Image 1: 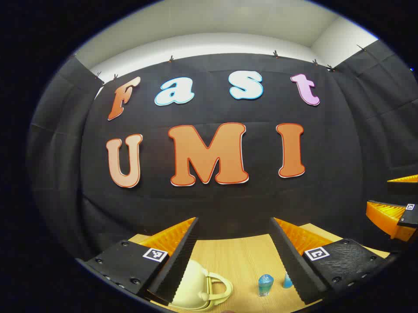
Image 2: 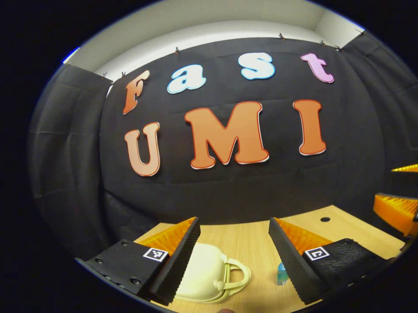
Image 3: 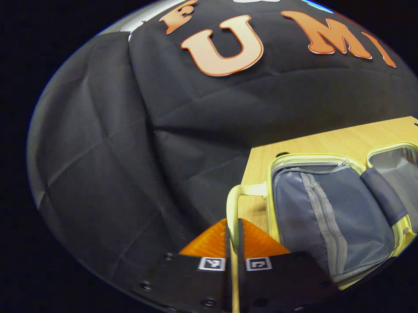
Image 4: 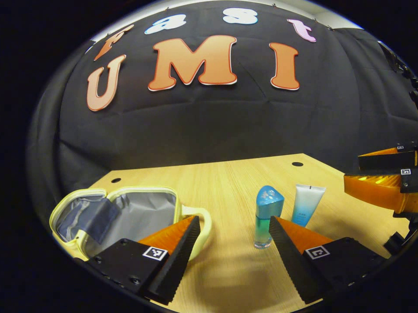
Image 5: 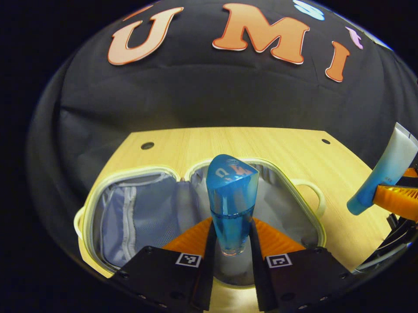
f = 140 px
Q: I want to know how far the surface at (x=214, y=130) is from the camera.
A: 0.659 metres
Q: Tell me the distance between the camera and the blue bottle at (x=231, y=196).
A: 0.087 metres
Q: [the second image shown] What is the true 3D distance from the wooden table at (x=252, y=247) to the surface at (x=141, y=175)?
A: 0.766 metres
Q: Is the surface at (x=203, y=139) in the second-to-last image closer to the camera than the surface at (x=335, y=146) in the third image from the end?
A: nope
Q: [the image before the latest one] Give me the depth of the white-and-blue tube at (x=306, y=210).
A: 0.190 metres
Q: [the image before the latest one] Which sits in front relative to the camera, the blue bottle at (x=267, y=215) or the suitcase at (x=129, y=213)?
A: the blue bottle
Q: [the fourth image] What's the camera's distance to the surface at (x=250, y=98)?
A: 0.567 metres
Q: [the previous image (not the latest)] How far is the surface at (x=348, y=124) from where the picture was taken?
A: 0.578 metres
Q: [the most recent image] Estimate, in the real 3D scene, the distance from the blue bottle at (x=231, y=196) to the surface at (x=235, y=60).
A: 0.544 metres
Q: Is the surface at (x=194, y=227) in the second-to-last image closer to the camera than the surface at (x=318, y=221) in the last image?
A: yep
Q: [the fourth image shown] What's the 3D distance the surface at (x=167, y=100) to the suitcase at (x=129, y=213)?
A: 0.518 metres
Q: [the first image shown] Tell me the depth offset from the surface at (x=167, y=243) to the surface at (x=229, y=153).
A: 0.587 metres
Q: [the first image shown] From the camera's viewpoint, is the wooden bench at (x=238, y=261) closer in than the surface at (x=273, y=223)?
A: nope
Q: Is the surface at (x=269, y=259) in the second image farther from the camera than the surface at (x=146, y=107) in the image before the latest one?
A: nope
